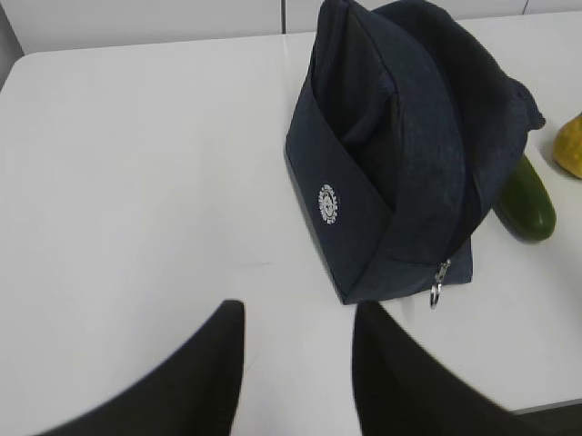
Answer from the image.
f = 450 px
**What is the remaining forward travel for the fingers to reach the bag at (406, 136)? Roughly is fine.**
16 centimeters

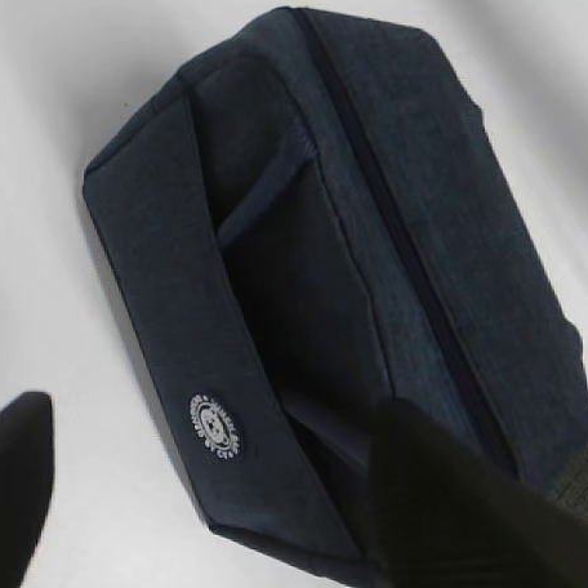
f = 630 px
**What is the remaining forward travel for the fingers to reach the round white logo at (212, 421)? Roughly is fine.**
18 centimeters

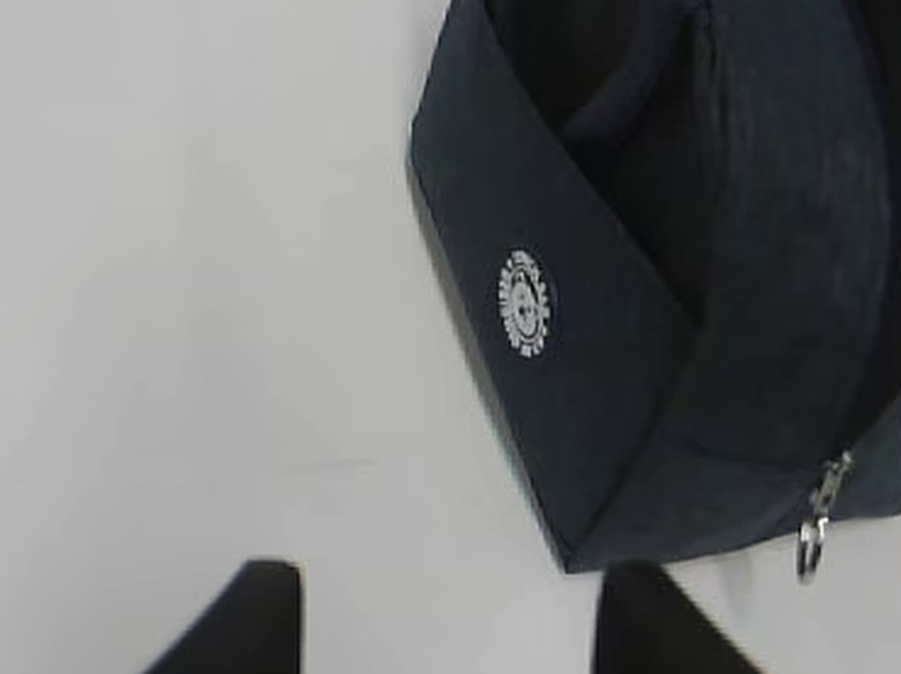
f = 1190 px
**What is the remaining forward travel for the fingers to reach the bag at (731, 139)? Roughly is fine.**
16 centimeters

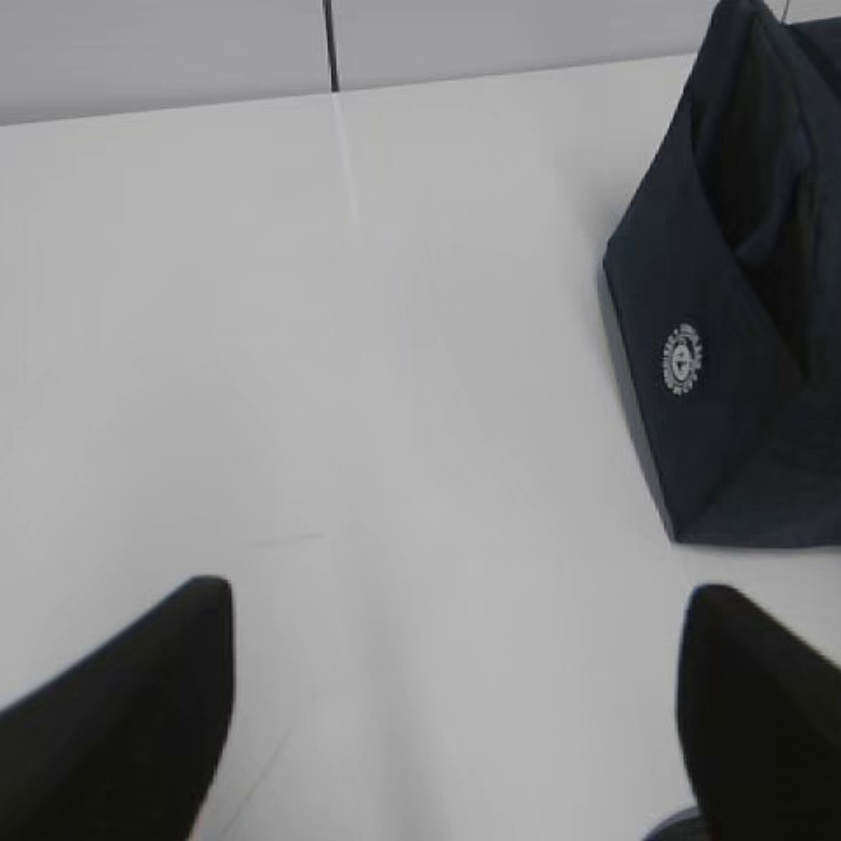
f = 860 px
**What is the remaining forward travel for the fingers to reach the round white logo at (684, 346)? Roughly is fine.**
29 centimeters

